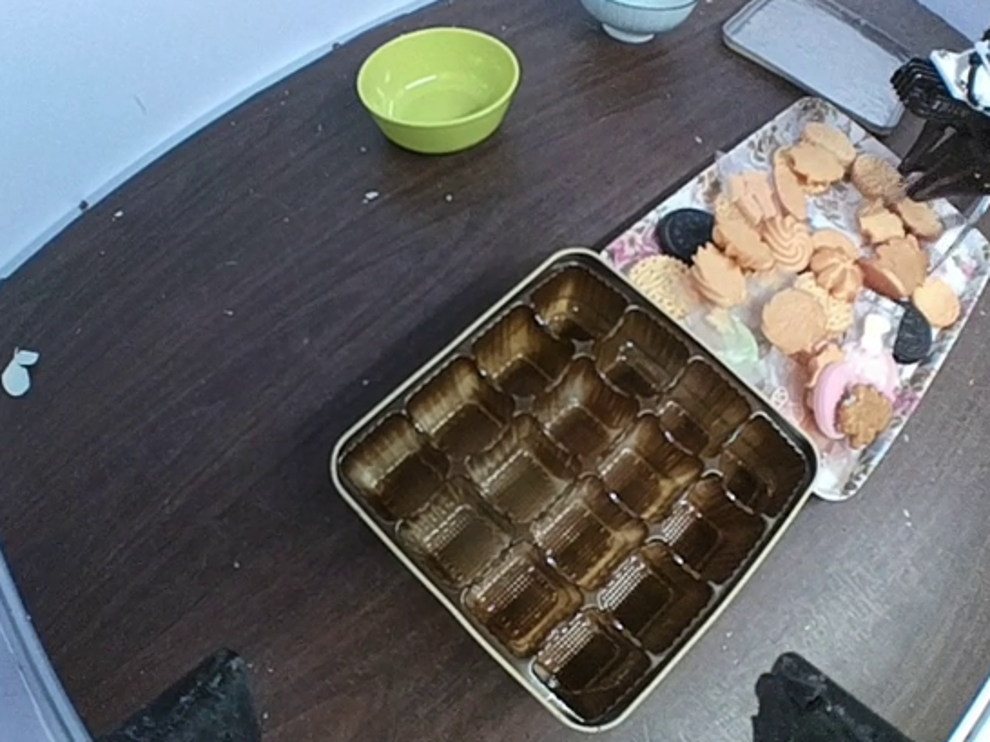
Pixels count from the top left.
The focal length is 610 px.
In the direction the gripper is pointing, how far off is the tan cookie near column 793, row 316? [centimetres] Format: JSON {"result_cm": 26.2}
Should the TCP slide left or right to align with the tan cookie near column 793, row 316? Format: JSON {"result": "right"}
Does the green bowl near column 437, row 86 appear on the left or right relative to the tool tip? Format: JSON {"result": "left"}
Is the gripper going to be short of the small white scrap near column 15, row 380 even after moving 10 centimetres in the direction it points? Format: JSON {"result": true}
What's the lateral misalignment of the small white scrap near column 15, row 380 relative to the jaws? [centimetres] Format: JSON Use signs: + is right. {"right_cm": -35.7}
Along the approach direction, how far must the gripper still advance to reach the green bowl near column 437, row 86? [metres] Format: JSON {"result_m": 0.427}
